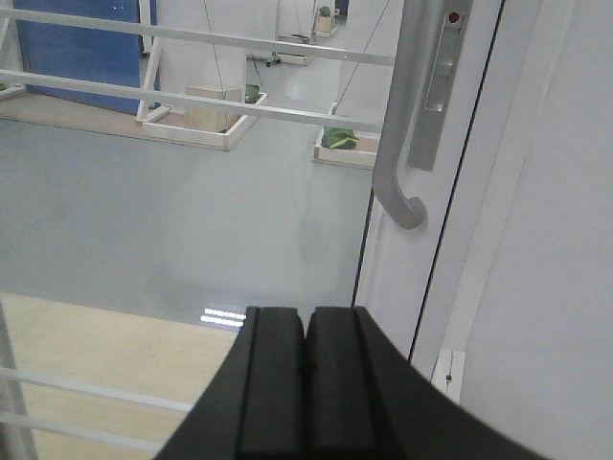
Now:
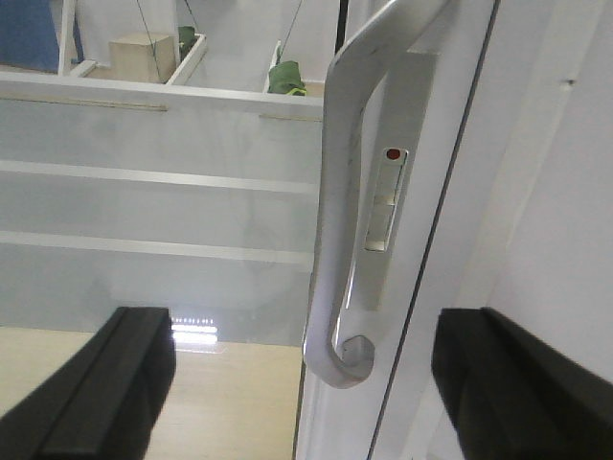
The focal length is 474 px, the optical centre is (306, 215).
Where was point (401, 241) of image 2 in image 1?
[454, 102]
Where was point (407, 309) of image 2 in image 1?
[455, 172]
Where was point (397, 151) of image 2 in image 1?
[457, 15]
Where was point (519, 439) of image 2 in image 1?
on the gripper
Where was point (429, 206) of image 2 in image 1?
[478, 69]
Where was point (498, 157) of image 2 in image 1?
[532, 26]
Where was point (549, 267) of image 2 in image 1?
[574, 134]
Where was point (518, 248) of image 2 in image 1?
[548, 114]
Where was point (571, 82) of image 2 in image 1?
out of view
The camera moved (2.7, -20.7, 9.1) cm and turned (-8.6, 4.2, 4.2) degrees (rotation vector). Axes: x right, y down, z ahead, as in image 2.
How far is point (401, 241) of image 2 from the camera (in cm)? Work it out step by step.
In image 1: (454, 102)
Lens distortion: small
With the camera's turn undone = (454, 102) rotated by (8.6, -4.2, -4.2) degrees = (412, 17)
Disparity in y = 17 − 241 = -224 px
Pixels from centre = 17 − 215 = -198 px
Depth = (focal length × move down − pixels from centre × move ahead) ÷ disparity = (474 × (-20.7) − (-198) × 9.1) ÷ (-224) = (-9811.8 − (-1801.8)) ÷ (-224) = -8010 ÷ (-224) = 35.8 cm
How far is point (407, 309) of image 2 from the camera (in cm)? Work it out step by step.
In image 1: (455, 172)
Lens distortion: small
With the camera's turn undone = (455, 172) rotated by (8.6, -4.2, -4.2) degrees = (415, 91)
Disparity in y = 91 − 309 = -218 px
Pixels from centre = 91 − 215 = -124 px
Depth = (focal length × move down − pixels from centre × move ahead) ÷ disparity = (474 × (-20.7) − (-124) × 9.1) ÷ (-218) = (-9811.8 − (-1128.4)) ÷ (-218) = -8683.4 ÷ (-218) = 39.8 cm
